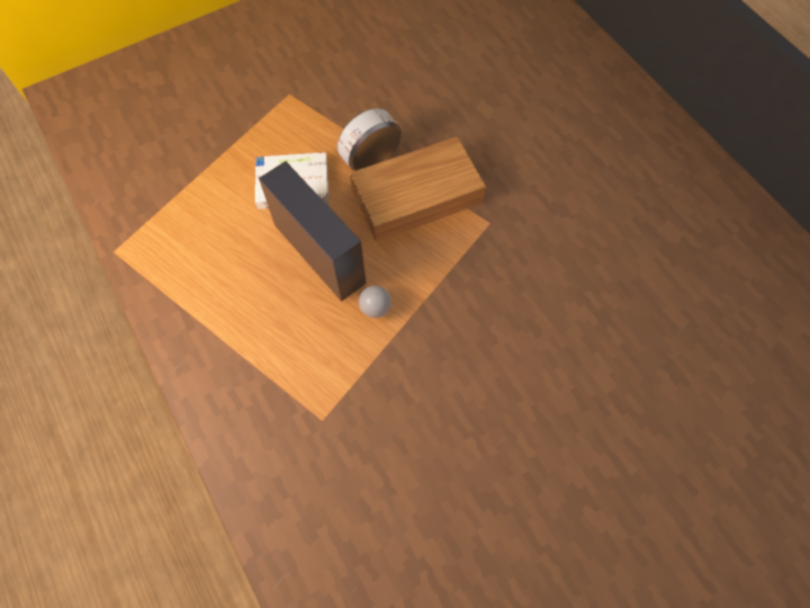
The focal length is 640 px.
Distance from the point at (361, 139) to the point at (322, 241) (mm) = 175 mm
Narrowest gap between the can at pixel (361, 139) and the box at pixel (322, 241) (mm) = 81 mm
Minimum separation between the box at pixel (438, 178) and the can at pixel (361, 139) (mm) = 10 mm
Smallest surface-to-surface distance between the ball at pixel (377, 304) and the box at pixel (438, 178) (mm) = 76 mm
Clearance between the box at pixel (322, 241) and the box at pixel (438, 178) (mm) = 47 mm
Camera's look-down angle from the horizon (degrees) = 65 deg
